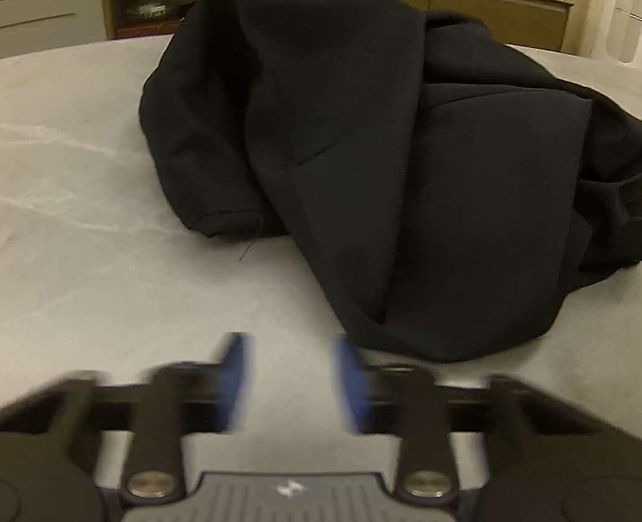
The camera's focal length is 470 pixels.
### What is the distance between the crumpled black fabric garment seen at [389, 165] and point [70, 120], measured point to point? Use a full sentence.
The Euclidean distance from the crumpled black fabric garment seen at [389, 165] to point [70, 120] measures 31.5 cm.

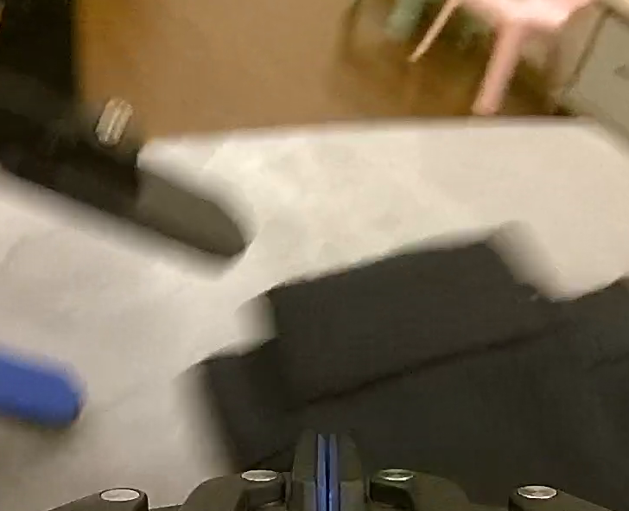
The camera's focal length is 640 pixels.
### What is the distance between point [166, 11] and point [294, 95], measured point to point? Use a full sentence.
The Euclidean distance from point [166, 11] to point [294, 95] measures 62.9 cm.

